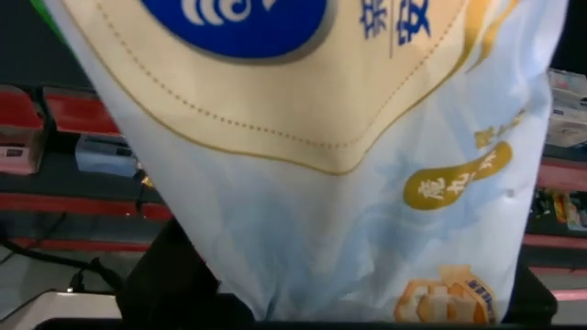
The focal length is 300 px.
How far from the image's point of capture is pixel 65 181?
2.131 ft

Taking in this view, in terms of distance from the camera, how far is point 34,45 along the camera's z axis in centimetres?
29.7

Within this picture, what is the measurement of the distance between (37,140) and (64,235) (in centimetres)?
47.1

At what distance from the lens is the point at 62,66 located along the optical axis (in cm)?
29.4

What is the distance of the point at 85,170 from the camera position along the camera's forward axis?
66.4 centimetres

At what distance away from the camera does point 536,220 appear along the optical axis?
2.830ft

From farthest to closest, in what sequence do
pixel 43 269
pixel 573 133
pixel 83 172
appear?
1. pixel 43 269
2. pixel 83 172
3. pixel 573 133

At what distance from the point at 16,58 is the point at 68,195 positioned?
1.474ft

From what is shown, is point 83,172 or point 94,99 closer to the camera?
point 94,99

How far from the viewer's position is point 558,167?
0.405 meters

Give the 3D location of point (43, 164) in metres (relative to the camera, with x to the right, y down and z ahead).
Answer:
(-0.539, -0.005, 0.650)

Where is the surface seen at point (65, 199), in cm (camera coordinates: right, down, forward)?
(-48.9, 7.1, 64.7)

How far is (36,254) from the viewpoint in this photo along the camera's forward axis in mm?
976

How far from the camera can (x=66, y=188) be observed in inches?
25.47

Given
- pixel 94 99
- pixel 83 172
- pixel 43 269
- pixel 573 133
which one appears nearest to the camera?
pixel 94 99

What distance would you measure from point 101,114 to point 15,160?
1.616ft

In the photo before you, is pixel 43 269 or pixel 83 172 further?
pixel 43 269

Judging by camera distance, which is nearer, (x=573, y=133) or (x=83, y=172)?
(x=573, y=133)

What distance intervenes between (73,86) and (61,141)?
49.1cm

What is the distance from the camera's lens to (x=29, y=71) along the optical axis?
0.286 meters

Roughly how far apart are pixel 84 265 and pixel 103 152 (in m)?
0.579

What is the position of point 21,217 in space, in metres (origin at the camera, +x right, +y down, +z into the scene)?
(-0.857, 0.162, 0.951)
